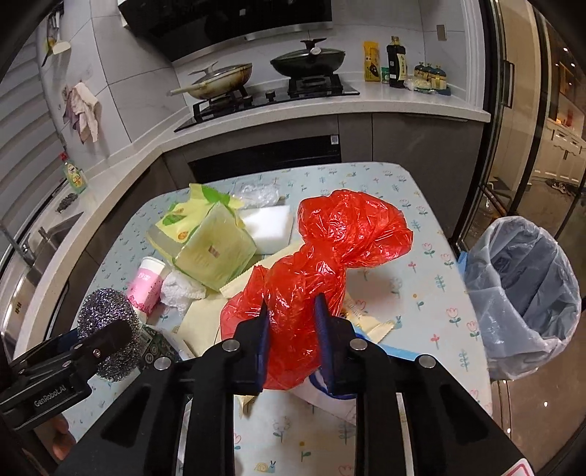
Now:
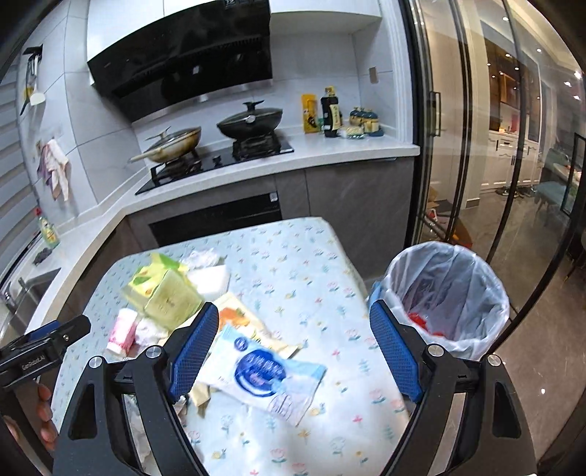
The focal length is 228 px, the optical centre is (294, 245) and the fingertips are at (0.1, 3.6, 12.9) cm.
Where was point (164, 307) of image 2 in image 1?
[204, 258]
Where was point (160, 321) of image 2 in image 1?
[197, 276]
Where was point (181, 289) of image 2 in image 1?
[230, 233]
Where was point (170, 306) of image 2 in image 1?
[213, 256]
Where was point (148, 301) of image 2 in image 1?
[181, 248]
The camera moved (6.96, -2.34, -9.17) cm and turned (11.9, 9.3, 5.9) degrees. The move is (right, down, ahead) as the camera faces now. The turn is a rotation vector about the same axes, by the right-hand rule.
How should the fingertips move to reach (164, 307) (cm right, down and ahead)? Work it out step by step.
Same point in image 1: (204, 258)
Lens distortion: too large to triangulate
Depth by eye: about 28.8 cm
Right of the camera: about -19.3 cm
Down from the camera: about 9.1 cm
Offset = (right, down, depth) - fingertips = (-19.3, 9.1, 28.8) - (0.1, 3.6, 12.9) = (-19.4, 5.5, 15.9) cm
Is that point where the fingertips would close? no
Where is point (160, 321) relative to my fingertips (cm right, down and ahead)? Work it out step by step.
Same point in image 1: (197, 276)
Lens distortion: too large to triangulate
Depth by eye: about 28.3 cm
Right of the camera: about -20.0 cm
Down from the camera: about 11.2 cm
Offset = (right, down, depth) - fingertips = (-20.0, 11.2, 28.3) - (0.1, 3.6, 12.9) = (-20.1, 7.6, 15.4) cm
Is that point where the fingertips would close? no
